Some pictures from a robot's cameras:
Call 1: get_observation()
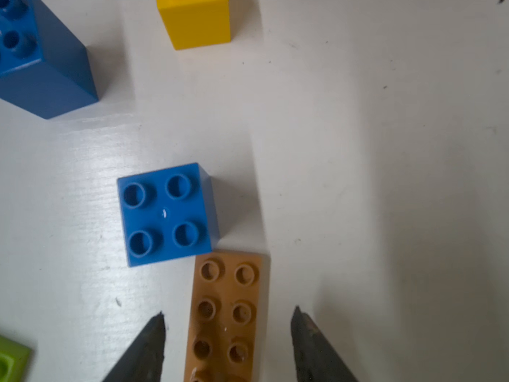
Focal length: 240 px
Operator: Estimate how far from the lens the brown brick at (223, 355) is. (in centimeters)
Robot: 11.0 cm.
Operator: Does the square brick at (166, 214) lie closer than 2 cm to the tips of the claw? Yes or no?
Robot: No.
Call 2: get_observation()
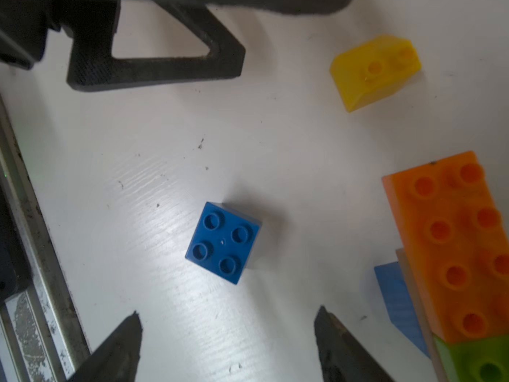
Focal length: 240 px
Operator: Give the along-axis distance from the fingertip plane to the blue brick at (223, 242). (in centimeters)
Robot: 4.0 cm.
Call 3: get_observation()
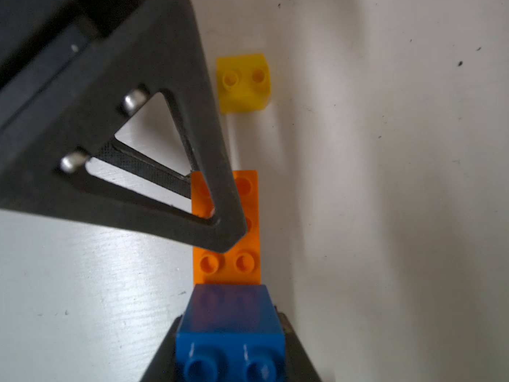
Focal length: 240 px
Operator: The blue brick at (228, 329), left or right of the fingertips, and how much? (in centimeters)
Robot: Right: 0.2 cm.
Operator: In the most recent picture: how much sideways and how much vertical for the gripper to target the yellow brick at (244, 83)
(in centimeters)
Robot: Right: 1.3 cm, then up: 7.7 cm.
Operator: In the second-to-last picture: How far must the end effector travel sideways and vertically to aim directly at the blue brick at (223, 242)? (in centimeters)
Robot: Right: 0.0 cm, then up: 1.1 cm.
